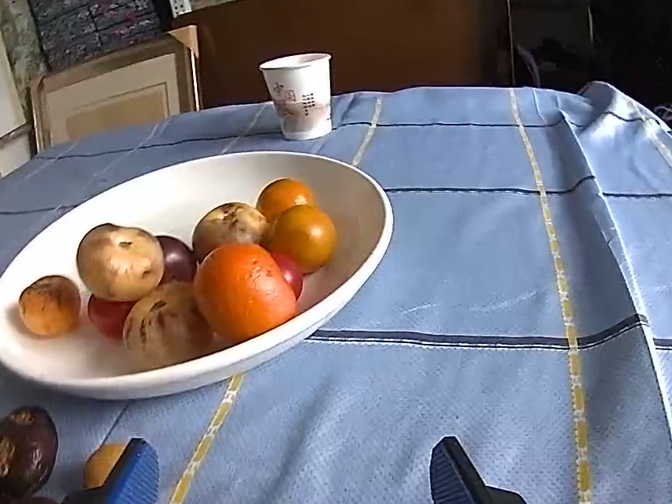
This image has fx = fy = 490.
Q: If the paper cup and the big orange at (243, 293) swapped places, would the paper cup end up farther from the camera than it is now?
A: No
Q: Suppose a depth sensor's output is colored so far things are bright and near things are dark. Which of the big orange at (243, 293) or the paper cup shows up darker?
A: The big orange
